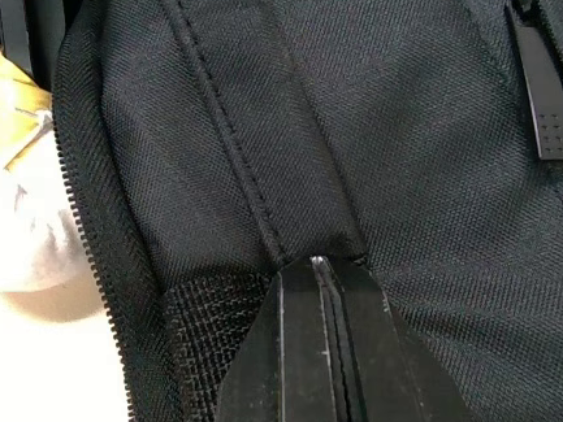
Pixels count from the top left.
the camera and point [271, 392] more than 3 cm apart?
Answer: Yes
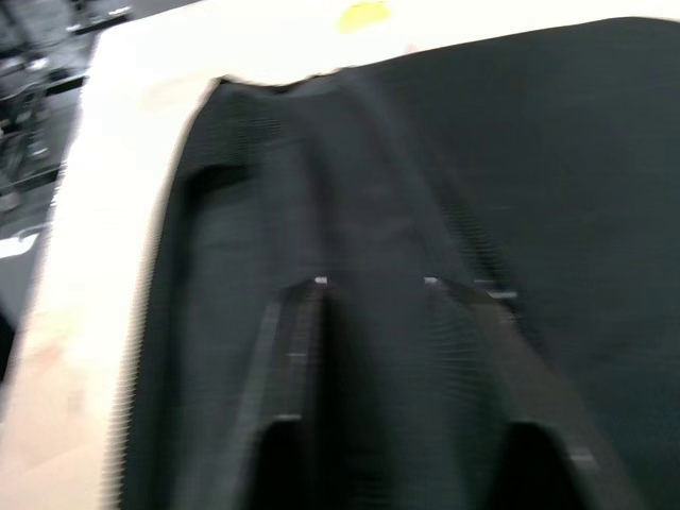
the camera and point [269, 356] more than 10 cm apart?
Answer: No
